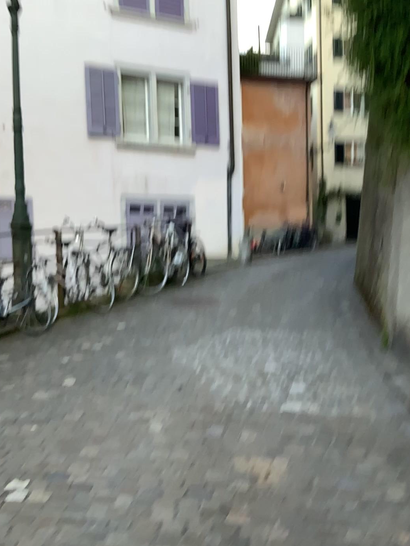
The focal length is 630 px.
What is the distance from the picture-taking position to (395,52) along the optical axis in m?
4.63

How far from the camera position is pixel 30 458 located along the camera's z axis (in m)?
3.24

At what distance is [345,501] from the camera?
9.12 feet

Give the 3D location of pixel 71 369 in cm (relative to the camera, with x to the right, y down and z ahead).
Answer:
(-103, 75, 493)

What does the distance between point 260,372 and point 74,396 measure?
4.57 feet

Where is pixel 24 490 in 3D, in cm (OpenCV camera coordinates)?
(-81, 98, 288)

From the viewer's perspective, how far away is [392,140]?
15.3 ft

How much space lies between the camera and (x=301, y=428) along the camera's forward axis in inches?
144

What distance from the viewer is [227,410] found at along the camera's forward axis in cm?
398

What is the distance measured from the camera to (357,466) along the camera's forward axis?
3.15 meters

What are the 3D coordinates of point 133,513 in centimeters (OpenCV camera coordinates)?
(-30, 102, 267)

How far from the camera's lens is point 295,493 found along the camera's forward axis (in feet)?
9.41

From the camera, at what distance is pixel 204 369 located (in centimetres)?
488
